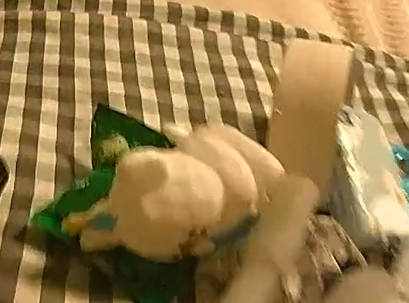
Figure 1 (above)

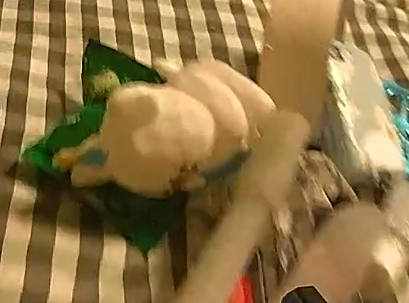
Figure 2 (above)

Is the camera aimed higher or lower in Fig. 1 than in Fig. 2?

Higher

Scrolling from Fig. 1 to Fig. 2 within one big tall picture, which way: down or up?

Down

